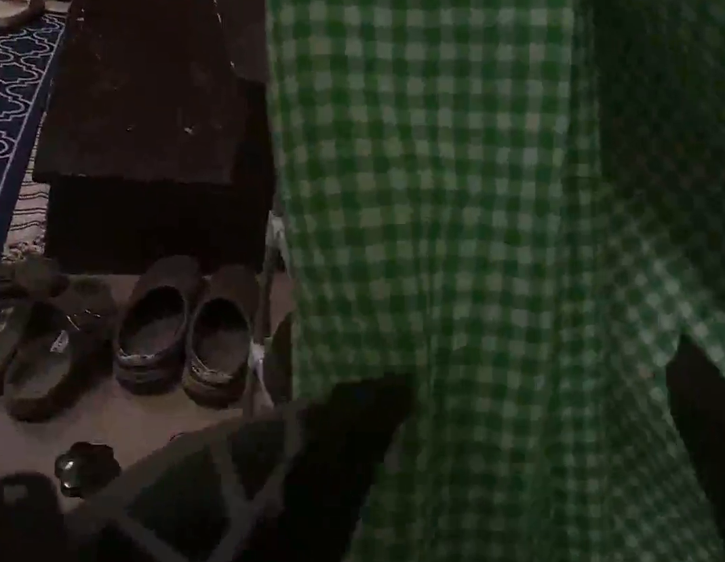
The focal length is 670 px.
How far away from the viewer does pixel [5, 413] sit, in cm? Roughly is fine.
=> about 89 centimeters
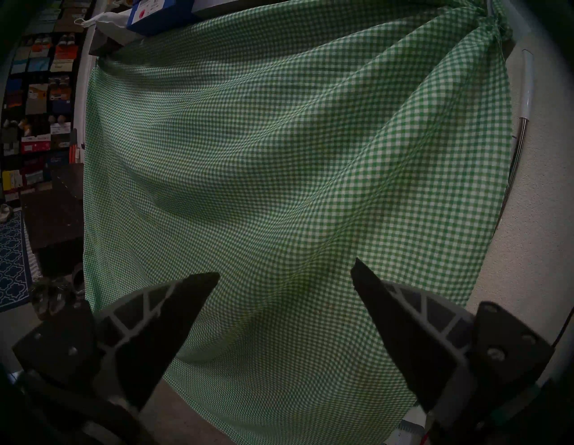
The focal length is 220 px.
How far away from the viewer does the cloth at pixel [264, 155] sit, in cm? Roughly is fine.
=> about 25 centimeters
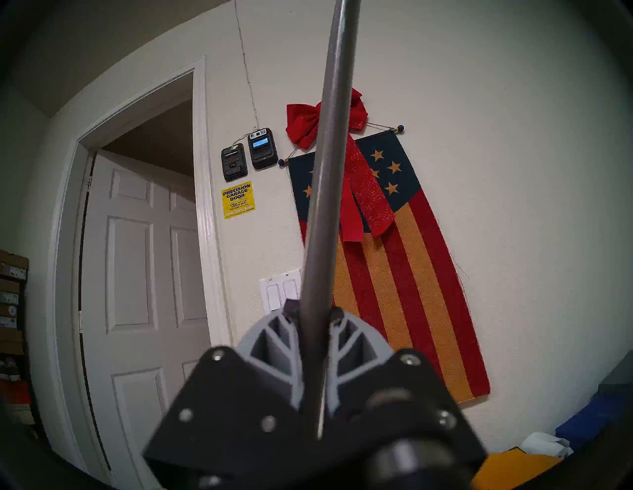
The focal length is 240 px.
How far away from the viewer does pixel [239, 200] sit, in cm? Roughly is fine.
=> about 21 centimeters
